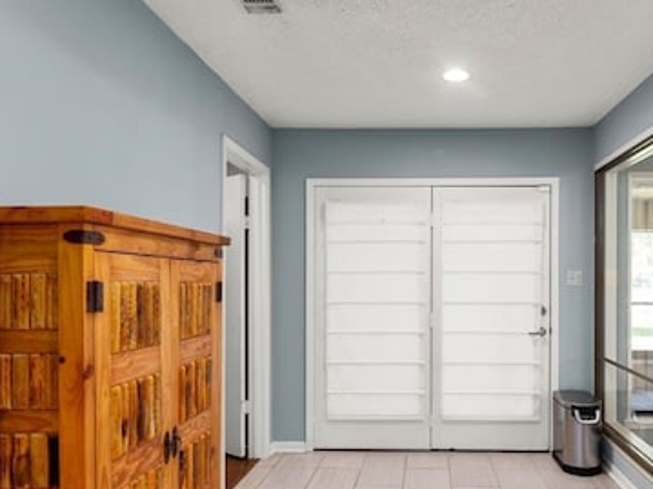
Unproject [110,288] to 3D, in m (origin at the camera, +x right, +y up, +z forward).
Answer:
(-0.59, -0.13, 1.74)

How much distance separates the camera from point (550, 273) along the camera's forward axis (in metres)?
4.54

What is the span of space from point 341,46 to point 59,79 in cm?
144

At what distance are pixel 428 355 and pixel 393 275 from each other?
710 millimetres

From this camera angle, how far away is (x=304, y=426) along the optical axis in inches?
188

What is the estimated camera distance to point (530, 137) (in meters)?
4.62

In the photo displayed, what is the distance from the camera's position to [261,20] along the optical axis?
9.51 feet

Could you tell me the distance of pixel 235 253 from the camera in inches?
186

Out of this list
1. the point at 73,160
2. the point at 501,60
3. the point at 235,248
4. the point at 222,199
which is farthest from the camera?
the point at 235,248

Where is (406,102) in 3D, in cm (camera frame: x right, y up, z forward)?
(57, 97, 406)

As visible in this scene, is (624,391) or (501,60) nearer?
(501,60)

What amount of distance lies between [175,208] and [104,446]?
1616mm

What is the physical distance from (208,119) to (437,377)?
2.62 m

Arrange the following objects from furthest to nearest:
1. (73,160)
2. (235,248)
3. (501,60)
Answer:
(235,248) > (501,60) > (73,160)

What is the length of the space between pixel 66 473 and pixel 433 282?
11.4 feet

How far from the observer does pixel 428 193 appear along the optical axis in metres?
4.73

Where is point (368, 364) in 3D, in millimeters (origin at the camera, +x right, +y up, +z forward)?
(356, -983, 4753)

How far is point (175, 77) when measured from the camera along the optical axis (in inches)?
123

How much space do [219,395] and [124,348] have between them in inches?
35.2

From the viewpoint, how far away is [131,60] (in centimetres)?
268

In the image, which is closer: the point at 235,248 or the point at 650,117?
the point at 650,117

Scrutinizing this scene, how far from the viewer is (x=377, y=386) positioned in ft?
15.5

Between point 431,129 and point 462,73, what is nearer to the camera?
point 462,73
